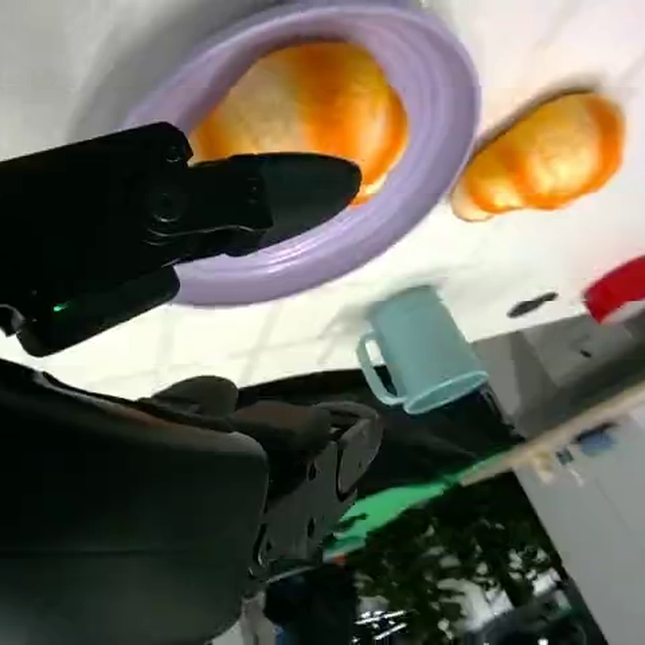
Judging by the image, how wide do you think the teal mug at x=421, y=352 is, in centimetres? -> around 9.1 centimetres
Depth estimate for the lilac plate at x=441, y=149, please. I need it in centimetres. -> around 28.2 centimetres
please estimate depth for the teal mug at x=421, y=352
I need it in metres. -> around 0.442 metres
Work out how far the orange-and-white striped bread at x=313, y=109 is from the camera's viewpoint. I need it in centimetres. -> around 19.8 centimetres
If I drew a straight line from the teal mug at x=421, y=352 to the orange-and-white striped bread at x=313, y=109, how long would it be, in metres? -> around 0.286 metres
